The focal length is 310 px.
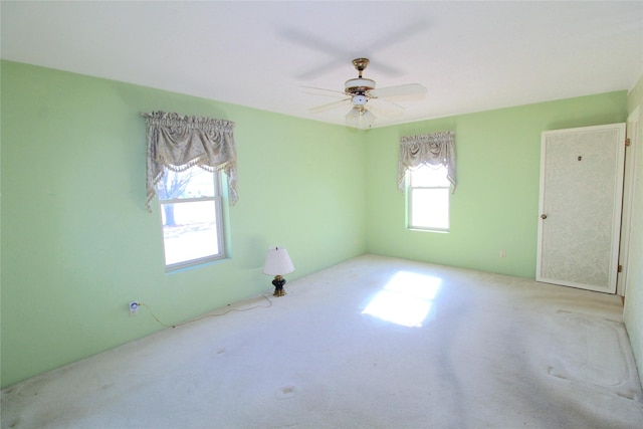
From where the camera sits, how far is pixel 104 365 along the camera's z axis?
8.30 feet

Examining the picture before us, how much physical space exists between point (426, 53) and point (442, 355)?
2.34m

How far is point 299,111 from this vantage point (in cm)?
407

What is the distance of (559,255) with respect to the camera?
13.0 ft

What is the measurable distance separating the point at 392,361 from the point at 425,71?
2.43 m

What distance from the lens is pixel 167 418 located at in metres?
1.93

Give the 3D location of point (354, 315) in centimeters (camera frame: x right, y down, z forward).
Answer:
(34, 106, 328)

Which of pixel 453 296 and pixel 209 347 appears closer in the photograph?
pixel 209 347

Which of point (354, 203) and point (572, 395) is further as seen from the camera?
point (354, 203)

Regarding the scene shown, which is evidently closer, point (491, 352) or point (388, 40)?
point (388, 40)

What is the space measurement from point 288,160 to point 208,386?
288 centimetres

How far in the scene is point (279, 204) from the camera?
13.8 feet

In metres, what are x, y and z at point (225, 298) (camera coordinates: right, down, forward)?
(-1.11, 0.97, 3.63)

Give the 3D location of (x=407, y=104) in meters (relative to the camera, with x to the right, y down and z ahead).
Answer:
(1.08, -1.38, 3.97)

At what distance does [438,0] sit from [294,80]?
4.93 feet

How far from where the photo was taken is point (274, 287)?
408cm

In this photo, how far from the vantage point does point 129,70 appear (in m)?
2.54

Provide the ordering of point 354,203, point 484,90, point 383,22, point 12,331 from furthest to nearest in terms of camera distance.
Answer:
1. point 354,203
2. point 484,90
3. point 12,331
4. point 383,22

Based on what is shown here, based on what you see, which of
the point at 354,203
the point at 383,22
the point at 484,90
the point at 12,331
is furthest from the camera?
the point at 354,203

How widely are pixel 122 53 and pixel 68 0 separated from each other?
0.67 meters

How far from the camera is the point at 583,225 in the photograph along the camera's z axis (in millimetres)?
3732

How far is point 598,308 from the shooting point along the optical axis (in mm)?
3238

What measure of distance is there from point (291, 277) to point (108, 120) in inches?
111
